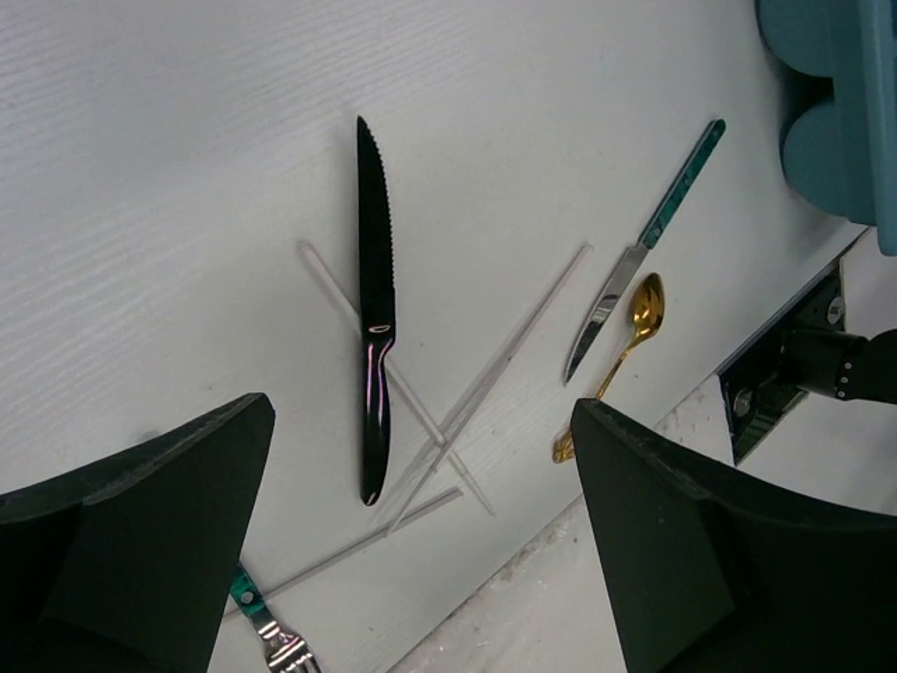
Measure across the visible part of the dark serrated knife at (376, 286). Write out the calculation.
Actual size ≈ 20.0 cm
Edges: (375, 142), (379, 496)
Size in the image = √((379 - 375)² + (496 - 142)²) = 354 px
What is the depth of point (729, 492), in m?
0.08
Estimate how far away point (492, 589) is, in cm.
40.8
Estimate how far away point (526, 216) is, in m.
0.34
